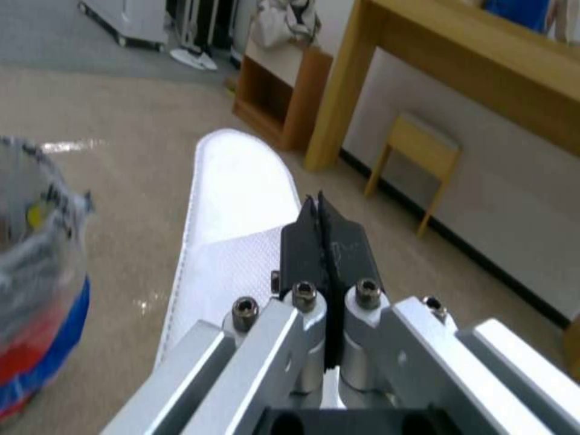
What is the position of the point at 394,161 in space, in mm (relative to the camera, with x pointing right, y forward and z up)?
(625, 1783, 257)

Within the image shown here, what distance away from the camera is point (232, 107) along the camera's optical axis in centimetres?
189.4

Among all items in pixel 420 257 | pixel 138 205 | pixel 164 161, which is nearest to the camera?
pixel 138 205

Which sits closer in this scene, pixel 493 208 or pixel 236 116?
pixel 493 208

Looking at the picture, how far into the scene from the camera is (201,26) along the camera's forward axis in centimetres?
239.3

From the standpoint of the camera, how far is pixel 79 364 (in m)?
0.568

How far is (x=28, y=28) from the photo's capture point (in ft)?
5.107

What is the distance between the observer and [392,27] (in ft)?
5.062

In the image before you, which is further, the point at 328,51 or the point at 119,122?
the point at 328,51

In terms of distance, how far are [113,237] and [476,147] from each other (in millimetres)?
1695

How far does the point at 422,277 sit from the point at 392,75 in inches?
37.69

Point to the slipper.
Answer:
(236, 194)

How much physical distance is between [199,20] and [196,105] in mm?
986

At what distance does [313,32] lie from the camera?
1.525m

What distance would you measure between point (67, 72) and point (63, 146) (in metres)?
0.579

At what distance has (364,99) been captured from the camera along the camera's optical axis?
6.150 ft

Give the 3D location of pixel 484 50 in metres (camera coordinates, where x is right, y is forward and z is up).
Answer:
(0.760, 1.150, 0.491)

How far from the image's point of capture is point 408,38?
1513 millimetres
